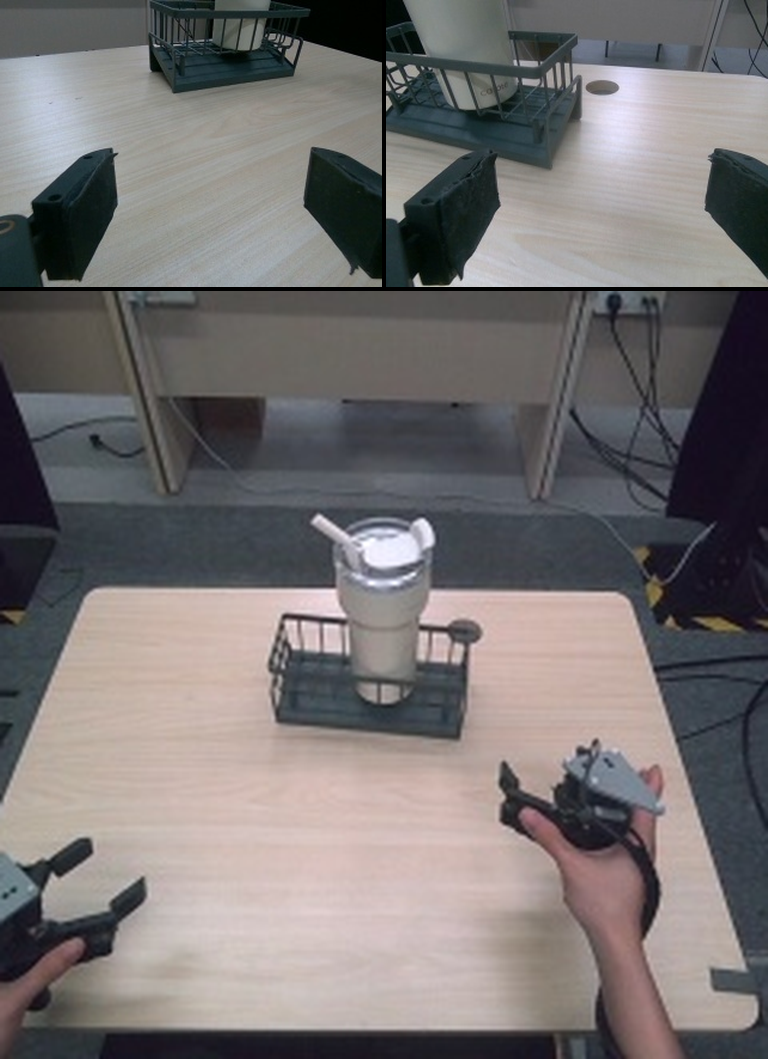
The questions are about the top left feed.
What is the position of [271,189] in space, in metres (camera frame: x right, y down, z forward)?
(0.067, 0.038, 0.215)

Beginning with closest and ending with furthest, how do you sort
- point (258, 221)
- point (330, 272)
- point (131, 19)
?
point (330, 272)
point (258, 221)
point (131, 19)

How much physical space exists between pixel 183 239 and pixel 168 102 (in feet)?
0.68

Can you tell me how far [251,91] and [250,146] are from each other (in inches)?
5.83

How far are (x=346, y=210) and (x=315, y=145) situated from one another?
22.0 cm

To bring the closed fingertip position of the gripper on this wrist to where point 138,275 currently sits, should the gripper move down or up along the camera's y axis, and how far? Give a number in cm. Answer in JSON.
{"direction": "down", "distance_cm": 6.9}

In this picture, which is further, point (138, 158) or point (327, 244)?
point (138, 158)

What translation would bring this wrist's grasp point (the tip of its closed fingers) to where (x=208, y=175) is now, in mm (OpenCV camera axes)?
(5, 21, 112)

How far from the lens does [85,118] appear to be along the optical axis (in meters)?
0.29

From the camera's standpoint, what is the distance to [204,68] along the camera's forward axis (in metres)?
0.39

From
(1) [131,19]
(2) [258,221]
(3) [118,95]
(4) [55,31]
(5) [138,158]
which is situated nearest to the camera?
(2) [258,221]

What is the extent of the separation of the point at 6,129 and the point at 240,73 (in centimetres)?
31.5

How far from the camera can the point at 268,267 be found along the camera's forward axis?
15.8cm

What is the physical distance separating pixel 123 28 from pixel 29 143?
5.104 ft

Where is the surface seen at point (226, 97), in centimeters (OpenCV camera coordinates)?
(4.9, -6.4, 36.2)

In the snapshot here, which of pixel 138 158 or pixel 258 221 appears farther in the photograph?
pixel 138 158

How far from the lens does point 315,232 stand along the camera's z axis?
18.2cm

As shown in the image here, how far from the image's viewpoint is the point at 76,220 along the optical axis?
66 mm

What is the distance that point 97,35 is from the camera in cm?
153.4

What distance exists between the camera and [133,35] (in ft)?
5.42

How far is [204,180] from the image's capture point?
219 mm

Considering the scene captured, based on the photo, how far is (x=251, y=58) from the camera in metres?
0.44

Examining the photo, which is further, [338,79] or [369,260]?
[338,79]

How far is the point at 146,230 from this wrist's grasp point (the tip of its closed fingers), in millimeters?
89

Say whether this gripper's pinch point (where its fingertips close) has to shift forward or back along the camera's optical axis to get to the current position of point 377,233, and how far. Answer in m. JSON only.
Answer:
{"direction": "back", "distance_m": 0.046}

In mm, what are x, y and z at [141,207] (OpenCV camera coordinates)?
(-36, 47, 189)

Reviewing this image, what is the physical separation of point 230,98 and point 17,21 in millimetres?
1430
